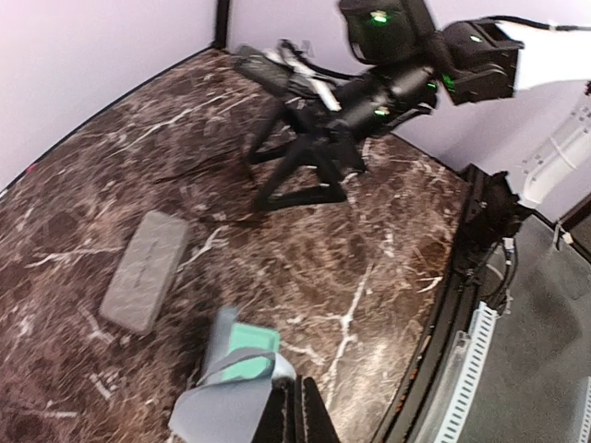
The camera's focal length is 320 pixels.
<question>Estimate depth: point x=365, y=391. Reply in plain English.</question>
<answer>About 0.361 metres from the camera.</answer>
<question>need distance point x=533, y=290 to point x=80, y=428
Reply in plain English.</question>
<answer>Around 0.774 metres.</answer>
<question>closer one? point x=120, y=222 / point x=351, y=189
Reply in plain English.</question>
<answer>It looks like point x=120, y=222 is nearer.</answer>
<question>Please determine how far apart point x=428, y=169 and point x=120, y=222 are. Reply in plain English.</question>
<answer>About 0.579 metres apart.</answer>
<question>Identify whichever of point x=80, y=428 and point x=533, y=290 lies farther from the camera. Reply in plain English.</question>
<answer>Point x=533, y=290 is further away.</answer>
<question>What distance separates point x=428, y=169 from the camera? Reply in plain English.</question>
<answer>That's 0.604 metres.</answer>
<question>I want to know how far point x=265, y=88 is from the camera. Reply in plain English.</question>
<answer>0.241 metres from the camera.</answer>
